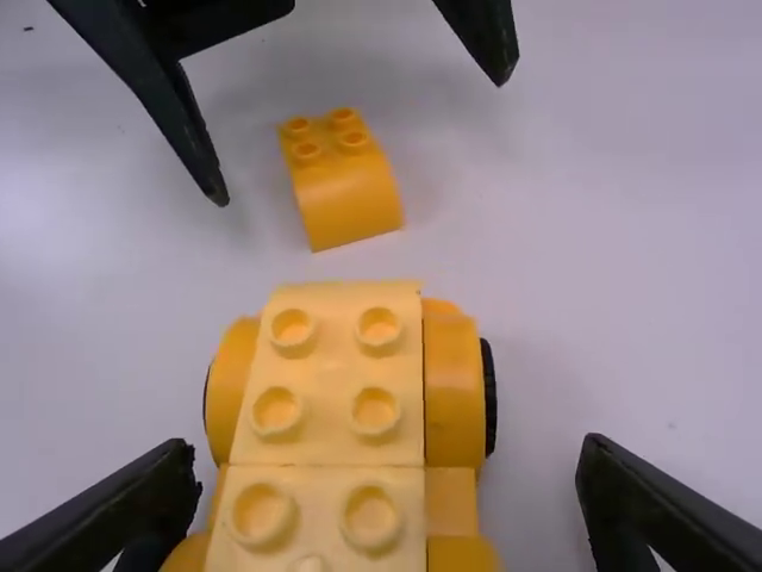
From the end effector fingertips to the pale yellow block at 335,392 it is 2.4 cm.
